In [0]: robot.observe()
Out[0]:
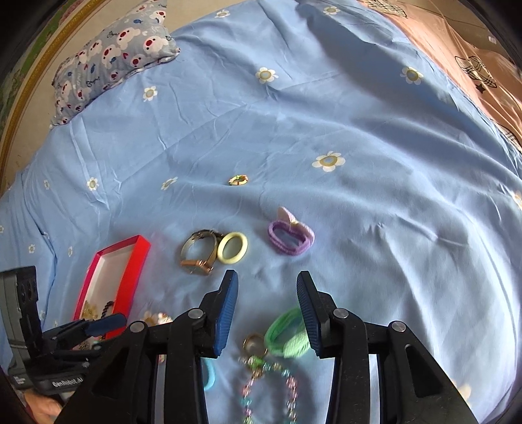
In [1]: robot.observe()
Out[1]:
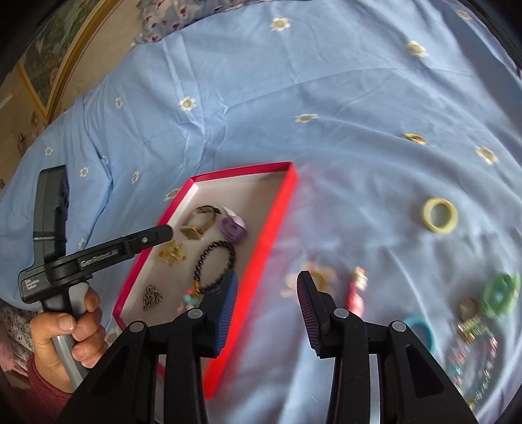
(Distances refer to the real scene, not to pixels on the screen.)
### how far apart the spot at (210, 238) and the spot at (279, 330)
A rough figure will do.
16 centimeters.

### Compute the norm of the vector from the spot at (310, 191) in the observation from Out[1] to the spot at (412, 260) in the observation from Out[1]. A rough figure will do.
14 centimeters.

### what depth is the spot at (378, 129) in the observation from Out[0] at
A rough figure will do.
29 centimeters.

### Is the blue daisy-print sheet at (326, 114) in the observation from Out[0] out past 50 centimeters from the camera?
Nope.

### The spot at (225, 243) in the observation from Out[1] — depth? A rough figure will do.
24 centimeters.

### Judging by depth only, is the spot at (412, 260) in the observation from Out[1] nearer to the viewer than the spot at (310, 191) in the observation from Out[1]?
Yep.

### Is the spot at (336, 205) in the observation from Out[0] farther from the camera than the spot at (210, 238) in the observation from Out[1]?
Nope.

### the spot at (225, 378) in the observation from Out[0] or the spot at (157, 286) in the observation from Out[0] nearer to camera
The spot at (225, 378) in the observation from Out[0].

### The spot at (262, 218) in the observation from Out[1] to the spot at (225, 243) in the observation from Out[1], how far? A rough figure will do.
6 centimeters.

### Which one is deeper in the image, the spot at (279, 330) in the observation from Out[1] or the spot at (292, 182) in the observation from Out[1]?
The spot at (292, 182) in the observation from Out[1].

